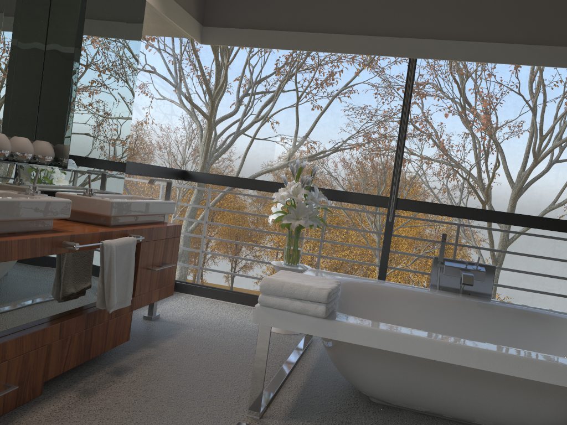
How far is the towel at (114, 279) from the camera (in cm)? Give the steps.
Edges: (119, 238), (113, 311)
Physical size ≈ 36.6 cm
Size in the image = sqrt((119 - 113)^2 + (311 - 238)^2) = 73 px
Focal length ≈ 490 px
Distance = focal length * physical size / size in the image = 490 * 36.6 / 73 = 245.7 cm
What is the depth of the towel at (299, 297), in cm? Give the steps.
Edges: (260, 286), (338, 300)
Physical size ≈ 36.8 cm
Size in the image = sqrt((338 - 260)^2 + (300 - 286)^2) = 79 px
Distance = focal length * physical size / size in the image = 490 * 36.8 / 79 = 228.3 cm
